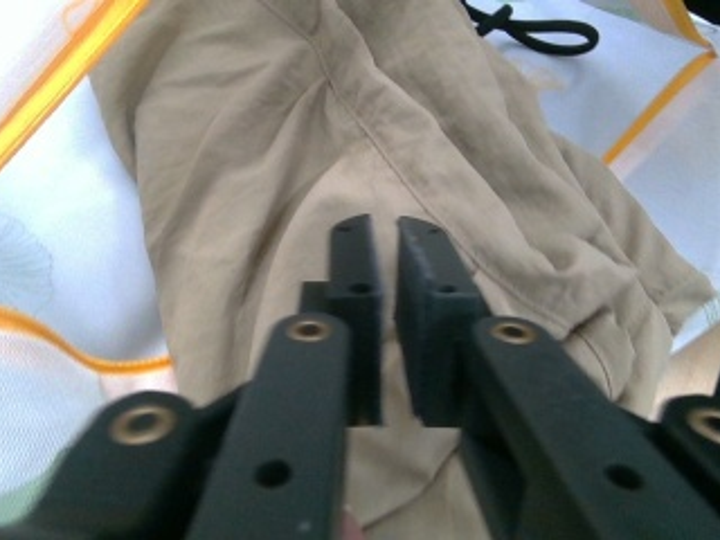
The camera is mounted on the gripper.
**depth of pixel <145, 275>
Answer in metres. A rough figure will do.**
Pixel <145, 275> sits about 0.18 metres away.

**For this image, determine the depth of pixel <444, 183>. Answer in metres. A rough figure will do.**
Close to 0.12 metres.

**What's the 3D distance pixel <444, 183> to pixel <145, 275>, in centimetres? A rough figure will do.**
roughly 11 centimetres

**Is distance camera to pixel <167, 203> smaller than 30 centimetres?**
Yep

